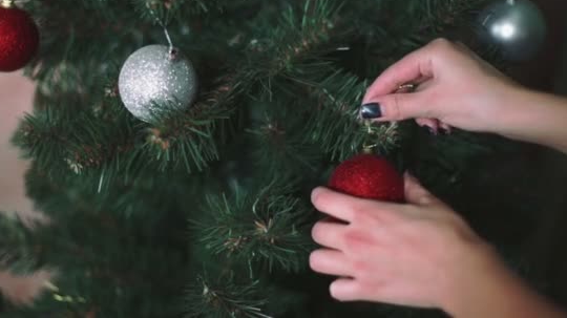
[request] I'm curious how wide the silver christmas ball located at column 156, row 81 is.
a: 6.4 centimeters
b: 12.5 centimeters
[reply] a
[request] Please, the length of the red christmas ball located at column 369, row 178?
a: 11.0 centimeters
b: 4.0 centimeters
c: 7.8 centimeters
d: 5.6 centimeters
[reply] d
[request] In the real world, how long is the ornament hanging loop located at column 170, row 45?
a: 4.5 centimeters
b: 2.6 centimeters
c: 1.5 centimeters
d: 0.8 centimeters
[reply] a
